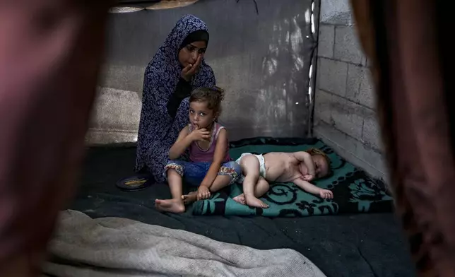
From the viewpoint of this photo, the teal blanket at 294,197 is 416.1 centimetres away.
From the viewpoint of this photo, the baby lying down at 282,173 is 441.0 centimetres away.
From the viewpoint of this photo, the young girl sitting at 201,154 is 437.0 centimetres away.
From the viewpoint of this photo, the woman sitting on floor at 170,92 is 459.6 centimetres away.
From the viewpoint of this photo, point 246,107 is 543.5 centimetres away.
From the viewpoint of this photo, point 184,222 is 380.5 centimetres away.
